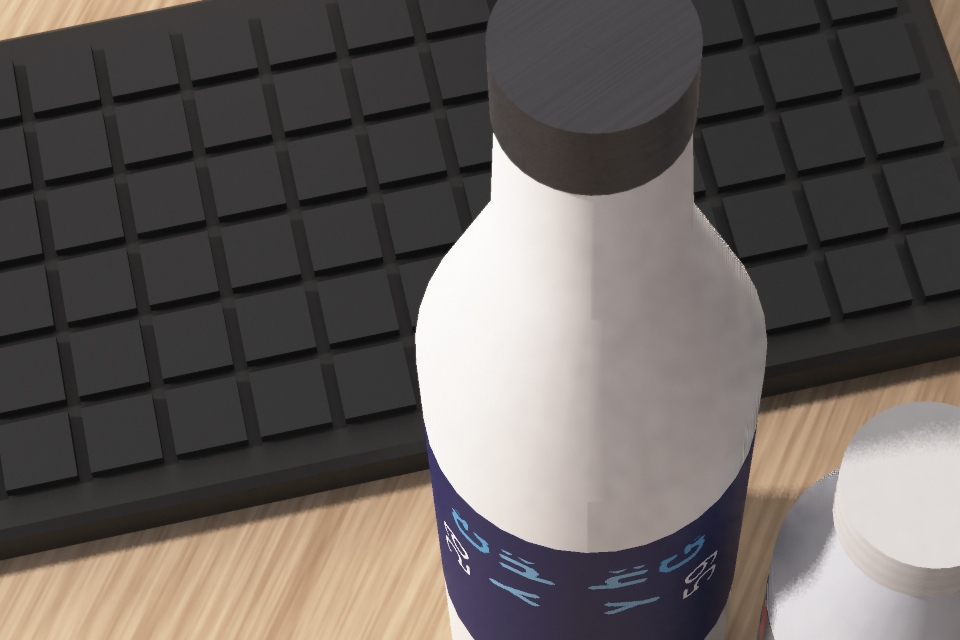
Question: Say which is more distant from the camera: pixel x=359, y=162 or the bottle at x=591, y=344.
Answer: Pixel x=359, y=162 is more distant.

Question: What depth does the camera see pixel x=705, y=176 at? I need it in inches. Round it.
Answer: The depth is 23 inches.

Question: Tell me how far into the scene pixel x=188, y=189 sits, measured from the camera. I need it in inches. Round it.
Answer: Roughly 23 inches.

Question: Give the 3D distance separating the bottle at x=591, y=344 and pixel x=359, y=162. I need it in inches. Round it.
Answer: Somewhere around 8 inches.

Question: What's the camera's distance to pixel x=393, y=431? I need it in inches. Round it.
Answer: Maybe 22 inches.

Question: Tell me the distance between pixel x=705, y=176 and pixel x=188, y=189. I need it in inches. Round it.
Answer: Roughly 5 inches in a straight line.

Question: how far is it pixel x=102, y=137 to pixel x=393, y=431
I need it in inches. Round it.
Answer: About 4 inches apart.

